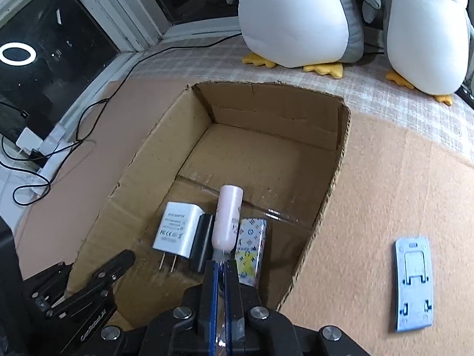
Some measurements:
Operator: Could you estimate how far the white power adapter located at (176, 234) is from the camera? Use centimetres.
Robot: Looks like 19.8 centimetres.
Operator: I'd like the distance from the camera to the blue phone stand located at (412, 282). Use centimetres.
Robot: Maybe 13.0 centimetres.
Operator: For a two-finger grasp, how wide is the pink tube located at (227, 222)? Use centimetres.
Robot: Roughly 2.0 centimetres.
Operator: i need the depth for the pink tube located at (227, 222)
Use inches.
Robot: Roughly 7.5 inches.
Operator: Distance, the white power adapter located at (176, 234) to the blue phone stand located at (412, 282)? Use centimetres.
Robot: Best guess: 20.9 centimetres.
